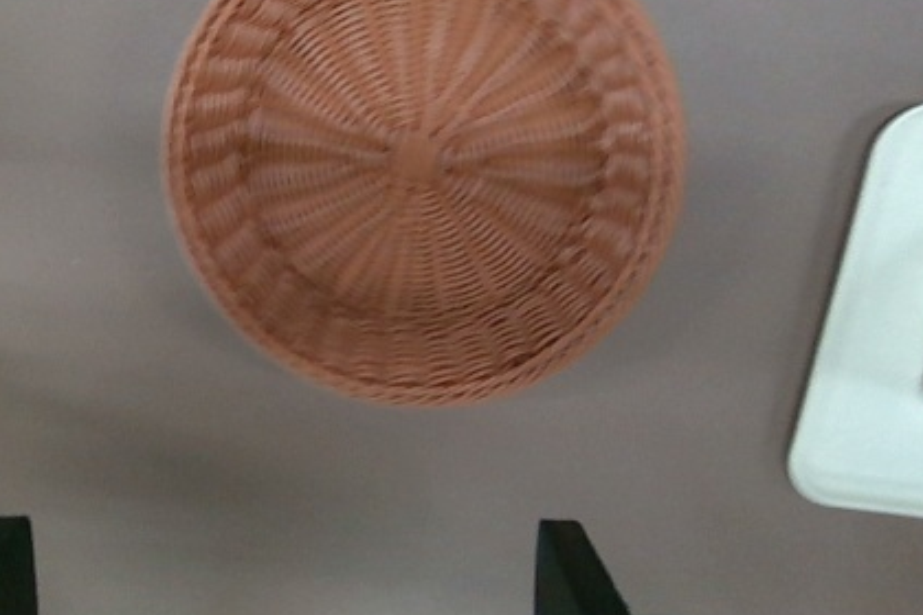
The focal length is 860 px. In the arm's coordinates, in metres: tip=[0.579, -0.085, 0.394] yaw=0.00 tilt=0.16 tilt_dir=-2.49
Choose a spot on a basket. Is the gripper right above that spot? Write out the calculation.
Basket: at (423, 146)
Spot straight below the gripper: (411, 185)
Error right in the picture ≈ 0.007 m
Error up in the picture ≈ 0.024 m
Picture right, in the arm's axes = (cos(yaw), sin(yaw)) = (cos(0.00), sin(0.00)) = (1.000, 0.000)
Picture up, in the arm's axes = (-sin(yaw), cos(yaw)) = (0.000, 1.000)
Move = error right × picture right + error up × picture up = 0.007 × (1.000, 0.000) + 0.024 × (0.000, 1.000) = (0.007, 0.024) m
Goal = tip + move = (0.579, -0.085) + (0.007, 0.024) = (0.586, -0.061) m
Distance to move = √(0.007² + 0.024²) = 0.025 m
Lined up (within 0.02 m)? 0.025 ≥ 0.02, so no
